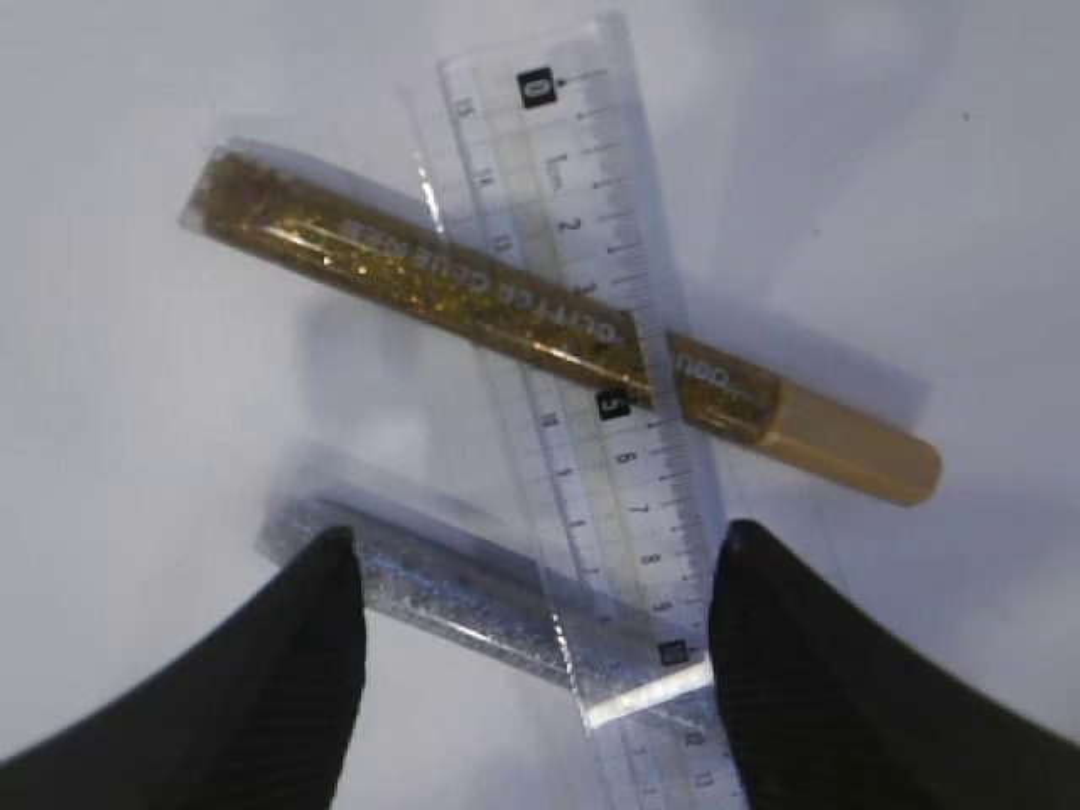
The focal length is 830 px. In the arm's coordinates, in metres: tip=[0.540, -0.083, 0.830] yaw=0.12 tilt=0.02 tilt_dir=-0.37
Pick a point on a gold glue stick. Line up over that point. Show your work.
Gold glue stick: at (508, 323)
Going straight down, the gripper lands at: (529, 431)
Gap right in the picture ~ -0.004 m
Gap up in the picture ~ 0.026 m
Picture right, in the arm's axes = (cos(yaw), sin(yaw)) = (cos(0.12), sin(0.12)) = (0.993, 0.120)
Picture up, in the arm's axes = (-sin(yaw), cos(yaw)) = (-0.120, 0.993)
Move = gap right * picture right + gap up * picture up = -0.004 * (0.993, 0.120) + 0.026 * (-0.120, 0.993) = (-0.007, 0.025) m
Target = tip + move = (0.540, -0.083) + (-0.007, 0.025) = (0.533, -0.058) m
Distance to move = sqrt((-0.007)**2 + 0.025**2) = 0.026 m
Lined up to begin with (within 0.02 m)? 0.026 >= 0.02, so no
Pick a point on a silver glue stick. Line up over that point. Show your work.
Silver glue stick: at (458, 591)
Going straight down, the gripper lands at: (529, 431)
Gap right in the picture ~ -0.014 m
Gap up in the picture ~ -0.027 m
Picture right, in the arm's axes = (cos(yaw), sin(yaw)) = (cos(0.12), sin(0.12)) = (0.993, 0.120)
Picture up, in the arm's axes = (-sin(yaw), cos(yaw)) = (-0.120, 0.993)
Move = gap right * picture right + gap up * picture up = -0.014 * (0.993, 0.120) + (-0.027) * (-0.120, 0.993) = (-0.011, -0.028) m
Target = tip + move = (0.540, -0.083) + (-0.011, -0.028) = (0.529, -0.111) m
Distance to move = sqrt((-0.011)**2 + (-0.028)**2) = 0.030 m
Lined up to begin with (within 0.02 m)? 0.030 >= 0.02, so no
